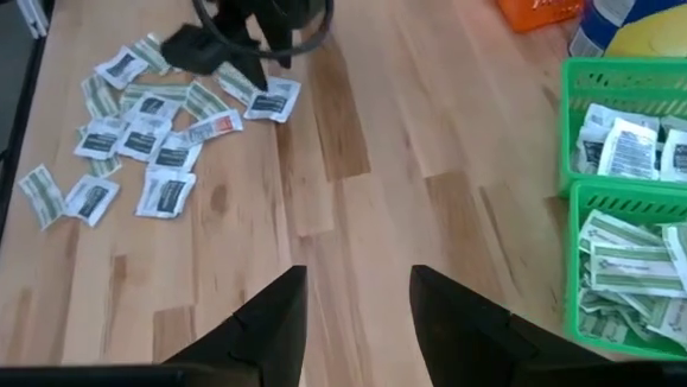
In the frame, which way do you look from the white packet @ x=91, y=195 to find the pale green-and-white strip packet @ x=633, y=268: down or up?
(A) down
(B) up
(A) down
where is the thin packet @ x=169, y=184 relative to the pale green-and-white strip packet @ x=633, y=268 in camera left/right, up/down, forward/back terms?
(A) left 368mm, then up 67mm, then forward 143mm
(B) right 368mm, then down 67mm, then forward 143mm
(C) right 368mm, then up 67mm, then forward 143mm
(D) left 368mm, then down 67mm, then forward 143mm
(A) left 368mm, then up 67mm, then forward 143mm
Taking the white packet @ x=91, y=195 as the reference point, is the pale green-and-white strip packet @ x=633, y=268 to the right or to the left in the picture?
(A) right
(B) left
(A) right
What depth direction, closer to the camera or farther from it, takes the white packet @ x=91, y=195 to the pale green-and-white strip packet @ x=633, y=268?
(A) closer
(B) farther
(A) closer
